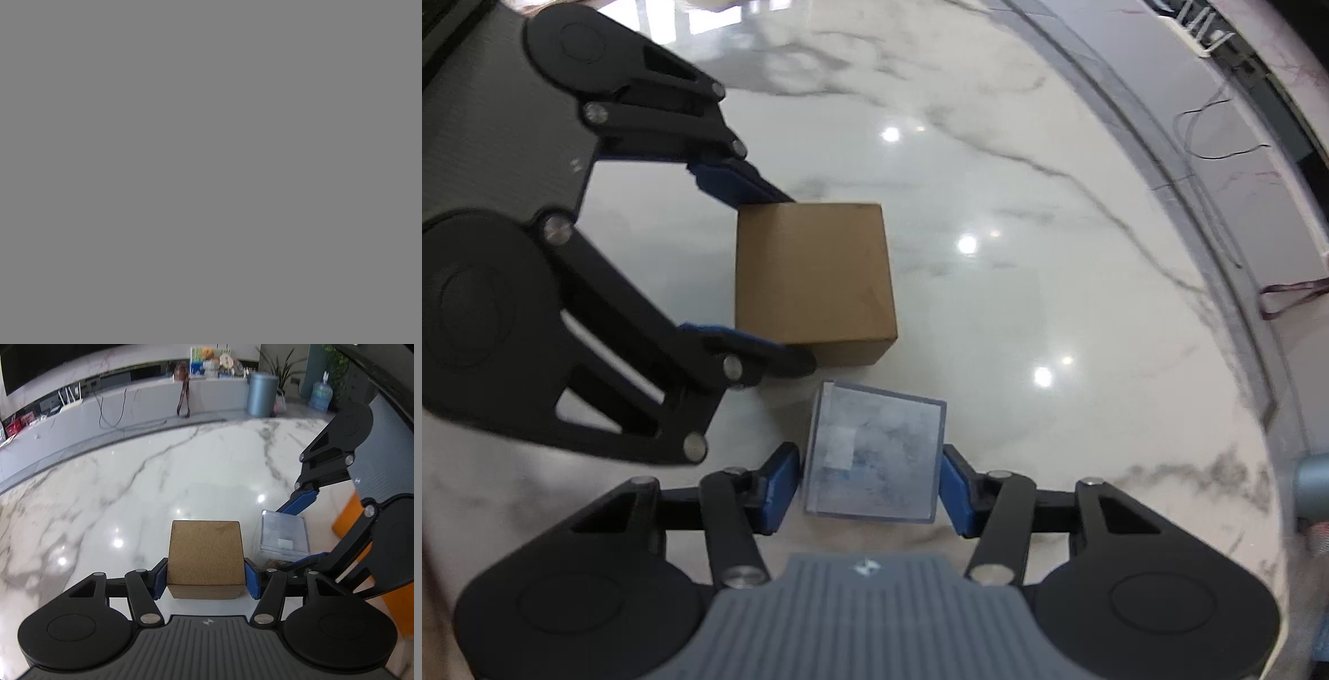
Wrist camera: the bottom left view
<question>Does the spot at pixel (78, 528) fall at a range of less than 30 centimetres from the camera? Reply YES or NO.</question>
<answer>YES</answer>
<question>Estimate how far the spot at pixel (126, 419) lies from the cardboard box at (206, 554) in the physical scene.</question>
<answer>152.5 centimetres</answer>
<question>Can you measure the spot at pixel (200, 374) to the spot at pixel (78, 467)?</question>
<answer>159.8 centimetres</answer>
<question>hey which is further back, the cardboard box at (206, 554) or the spot at pixel (174, 375)</question>
<answer>The spot at pixel (174, 375)</answer>
<question>Which one is less deep in the scene, the spot at pixel (310, 490) or the spot at pixel (130, 359)?</question>
<answer>The spot at pixel (310, 490)</answer>
<question>what is distance of the spot at pixel (200, 374) to the camera</question>
<answer>138.1 centimetres</answer>
<question>The spot at pixel (126, 419) and the spot at pixel (78, 467): which is further from the camera?</question>
<answer>The spot at pixel (126, 419)</answer>
<question>Estimate the true distance between the spot at pixel (174, 375) and the spot at pixel (78, 528).</question>
<answer>154.1 centimetres</answer>
